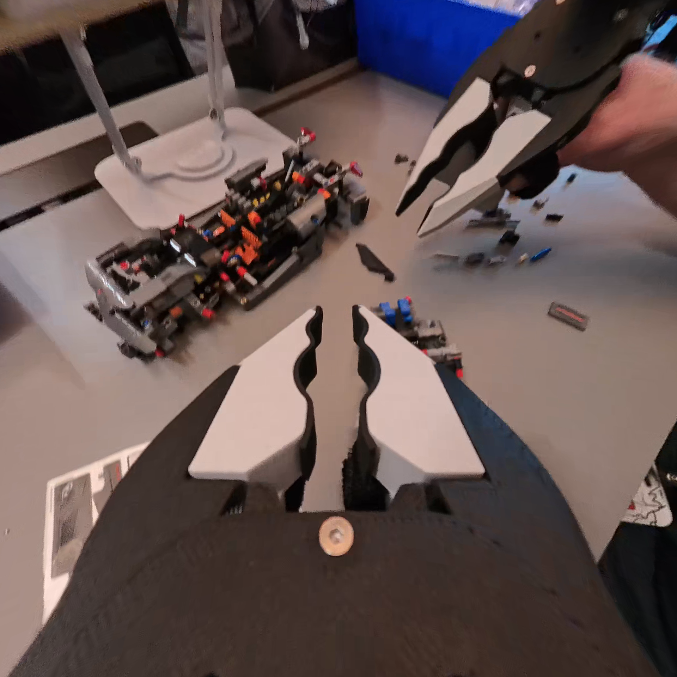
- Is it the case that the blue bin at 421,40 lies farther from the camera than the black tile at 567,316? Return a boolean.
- True
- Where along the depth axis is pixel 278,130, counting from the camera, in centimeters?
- Approx. 40.5 cm
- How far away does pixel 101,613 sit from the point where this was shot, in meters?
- Approx. 0.041 m
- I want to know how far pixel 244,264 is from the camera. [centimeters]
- Approx. 27.7 cm
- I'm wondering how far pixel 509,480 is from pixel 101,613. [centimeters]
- Approx. 7.5 cm
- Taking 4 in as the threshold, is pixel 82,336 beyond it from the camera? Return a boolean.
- True
